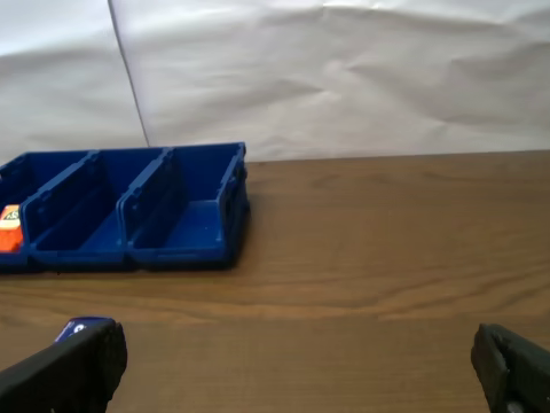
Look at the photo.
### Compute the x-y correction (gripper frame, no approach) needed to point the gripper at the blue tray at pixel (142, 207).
16.8 centimetres left, then 10.4 centimetres down

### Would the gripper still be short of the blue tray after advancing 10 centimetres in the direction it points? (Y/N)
Y

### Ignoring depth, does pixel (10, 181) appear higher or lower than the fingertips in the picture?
higher

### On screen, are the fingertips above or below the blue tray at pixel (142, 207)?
below

